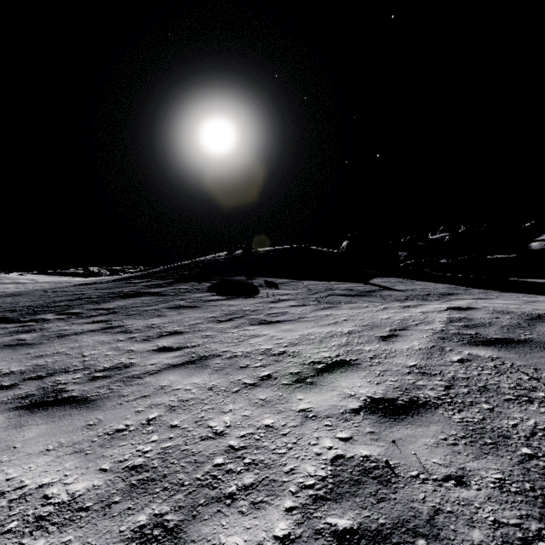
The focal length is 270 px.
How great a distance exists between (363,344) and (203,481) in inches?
115

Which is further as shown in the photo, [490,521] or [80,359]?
[80,359]

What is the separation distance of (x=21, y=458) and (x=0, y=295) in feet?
63.1

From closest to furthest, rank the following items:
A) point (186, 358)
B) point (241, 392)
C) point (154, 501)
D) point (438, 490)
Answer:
point (438, 490) → point (154, 501) → point (241, 392) → point (186, 358)

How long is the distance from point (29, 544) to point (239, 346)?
3.39 meters

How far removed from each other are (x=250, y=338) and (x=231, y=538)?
150 inches

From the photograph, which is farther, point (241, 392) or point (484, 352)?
point (484, 352)

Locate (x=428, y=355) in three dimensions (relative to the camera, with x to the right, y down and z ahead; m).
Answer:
(1.95, 1.04, 3.41)

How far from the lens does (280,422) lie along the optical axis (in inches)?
93.3

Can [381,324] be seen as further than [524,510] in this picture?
Yes

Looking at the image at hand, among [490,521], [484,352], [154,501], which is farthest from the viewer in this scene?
[484,352]

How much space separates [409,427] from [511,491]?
2.15 ft

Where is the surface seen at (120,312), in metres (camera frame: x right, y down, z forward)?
(-5.05, 1.31, 9.05)

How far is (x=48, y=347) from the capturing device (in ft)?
19.1

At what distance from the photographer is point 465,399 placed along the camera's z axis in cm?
245

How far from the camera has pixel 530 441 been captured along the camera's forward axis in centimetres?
192

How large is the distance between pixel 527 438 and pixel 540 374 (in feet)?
4.18

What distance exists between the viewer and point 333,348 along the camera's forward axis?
159 inches

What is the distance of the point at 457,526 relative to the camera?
1393 mm

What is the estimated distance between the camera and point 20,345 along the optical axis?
240 inches

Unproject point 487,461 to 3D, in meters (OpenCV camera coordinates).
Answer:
(1.40, 1.23, 1.78)

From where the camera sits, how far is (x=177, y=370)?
3.99 meters

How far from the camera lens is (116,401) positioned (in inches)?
126
